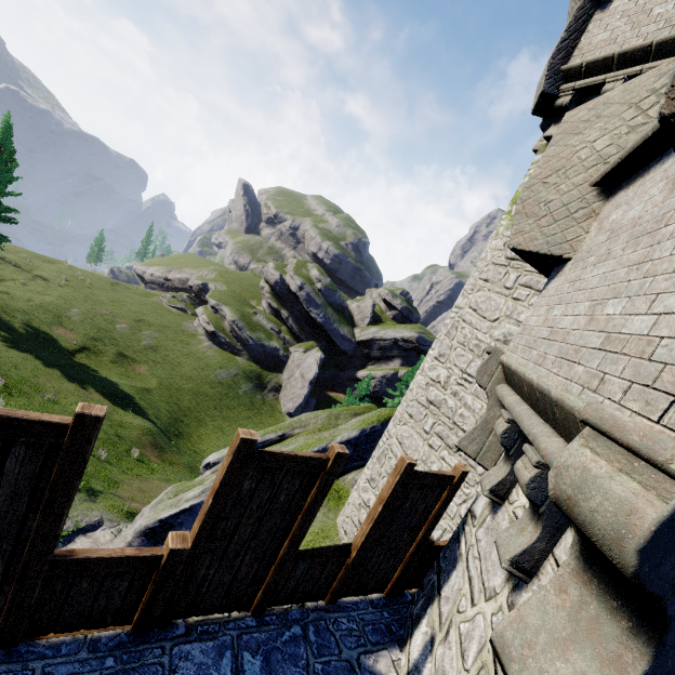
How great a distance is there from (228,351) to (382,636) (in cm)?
4566

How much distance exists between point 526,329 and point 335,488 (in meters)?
8.87

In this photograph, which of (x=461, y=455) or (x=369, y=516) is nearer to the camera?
(x=369, y=516)

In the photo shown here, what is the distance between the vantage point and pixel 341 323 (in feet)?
167

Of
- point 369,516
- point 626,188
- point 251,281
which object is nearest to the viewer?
point 626,188

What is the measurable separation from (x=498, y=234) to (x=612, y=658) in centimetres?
798

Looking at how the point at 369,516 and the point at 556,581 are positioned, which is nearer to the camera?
the point at 556,581

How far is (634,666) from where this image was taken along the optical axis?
1.35 meters

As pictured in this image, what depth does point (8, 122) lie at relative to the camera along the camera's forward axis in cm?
2842

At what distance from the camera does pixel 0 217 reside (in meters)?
29.3

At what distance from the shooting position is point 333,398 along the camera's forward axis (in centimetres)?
4819

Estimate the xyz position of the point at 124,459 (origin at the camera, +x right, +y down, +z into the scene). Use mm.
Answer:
(-13620, 7787, 22305)

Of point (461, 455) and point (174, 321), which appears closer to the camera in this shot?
point (461, 455)

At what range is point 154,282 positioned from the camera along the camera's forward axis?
61737 millimetres

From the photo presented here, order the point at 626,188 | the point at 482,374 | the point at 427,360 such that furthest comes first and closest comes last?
the point at 427,360, the point at 482,374, the point at 626,188

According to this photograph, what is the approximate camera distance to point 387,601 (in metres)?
4.52

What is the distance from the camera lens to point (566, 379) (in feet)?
7.65

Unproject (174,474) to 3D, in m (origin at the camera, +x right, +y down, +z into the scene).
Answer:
(-11.49, 9.65, 24.55)

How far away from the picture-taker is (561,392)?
2.25 m

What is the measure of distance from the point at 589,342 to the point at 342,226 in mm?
80837

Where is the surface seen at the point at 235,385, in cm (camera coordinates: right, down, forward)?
(-1253, 588, 4257)

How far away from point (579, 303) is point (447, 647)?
10.5ft

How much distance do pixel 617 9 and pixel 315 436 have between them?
1294cm
